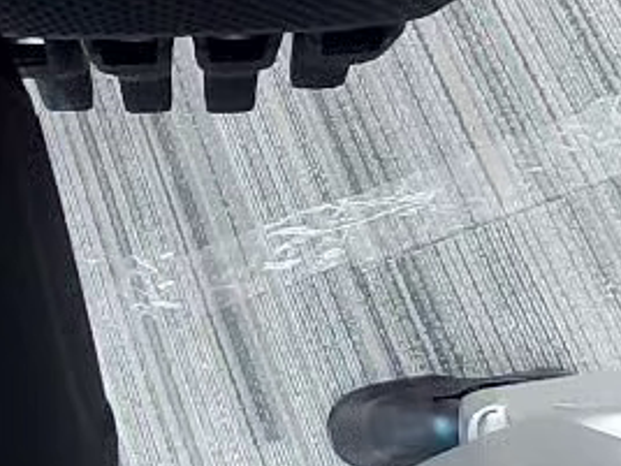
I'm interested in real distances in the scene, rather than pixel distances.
What distance is there between the spot at (216, 386) and the spot at (520, 253)? 28.4 centimetres
How far would I have to move to get from the spot at (392, 316) to the spot at (390, 19) in a straight line? 56.9 centimetres
How far away does the spot at (390, 216) sit from the point where this was shot? 65.4 centimetres
I need the actual distance from the spot at (163, 316) to the spot at (390, 216), not the on-screen one. 22.6 centimetres
Estimate the camera's range to the spot at (390, 19). 8.6 centimetres
Distance of the spot at (163, 316) from the lens? 65.3 centimetres
The spot at (228, 392): less than 200 centimetres from camera? Yes
Camera distance of the spot at (216, 386)? 64.4 centimetres
